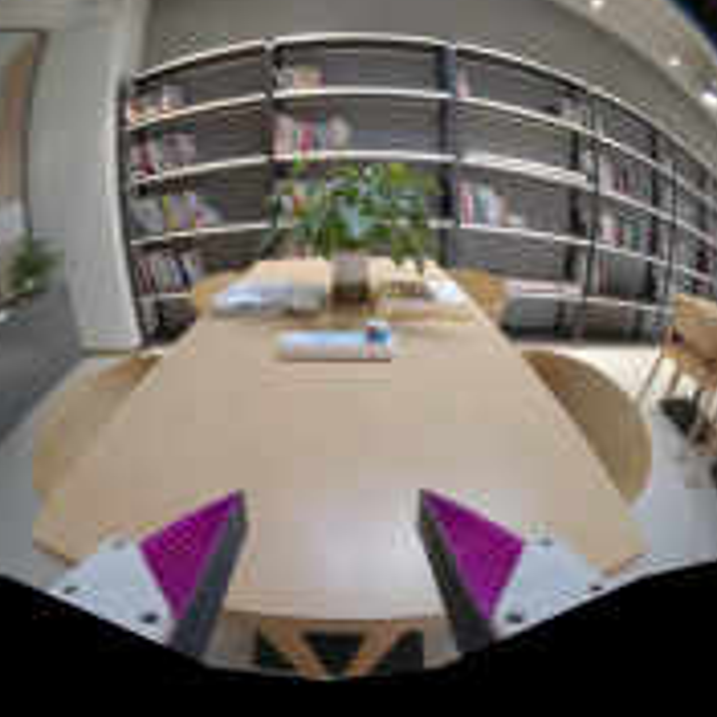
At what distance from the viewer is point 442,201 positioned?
7.121 feet

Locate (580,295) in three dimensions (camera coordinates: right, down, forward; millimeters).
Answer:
(1622, -449, 2184)

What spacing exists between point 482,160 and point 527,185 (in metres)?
0.555

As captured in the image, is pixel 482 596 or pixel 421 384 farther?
pixel 421 384

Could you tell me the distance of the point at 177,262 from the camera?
215.8 cm

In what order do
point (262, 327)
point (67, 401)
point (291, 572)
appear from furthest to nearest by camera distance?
1. point (262, 327)
2. point (67, 401)
3. point (291, 572)

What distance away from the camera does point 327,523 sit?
1.025 feet

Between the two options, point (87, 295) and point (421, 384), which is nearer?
point (421, 384)

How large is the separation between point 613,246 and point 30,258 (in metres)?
4.122

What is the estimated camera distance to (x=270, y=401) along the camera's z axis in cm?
48.6

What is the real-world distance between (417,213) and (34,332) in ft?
8.052

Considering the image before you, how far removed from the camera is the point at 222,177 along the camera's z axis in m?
2.058

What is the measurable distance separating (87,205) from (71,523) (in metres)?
2.420

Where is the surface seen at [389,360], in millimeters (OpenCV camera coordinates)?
(51, 3, 594)

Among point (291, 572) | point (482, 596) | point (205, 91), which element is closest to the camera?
point (482, 596)

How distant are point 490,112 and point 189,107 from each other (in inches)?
76.67

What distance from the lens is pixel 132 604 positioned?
60 millimetres

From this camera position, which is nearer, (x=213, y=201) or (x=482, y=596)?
(x=482, y=596)

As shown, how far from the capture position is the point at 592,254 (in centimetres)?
202.6

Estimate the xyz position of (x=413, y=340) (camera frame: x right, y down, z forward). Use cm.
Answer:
(10.4, -3.4, 66.7)

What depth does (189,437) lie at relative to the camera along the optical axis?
0.410 meters

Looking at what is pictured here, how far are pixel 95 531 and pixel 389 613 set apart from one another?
299 mm

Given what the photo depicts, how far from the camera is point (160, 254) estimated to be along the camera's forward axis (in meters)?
2.126
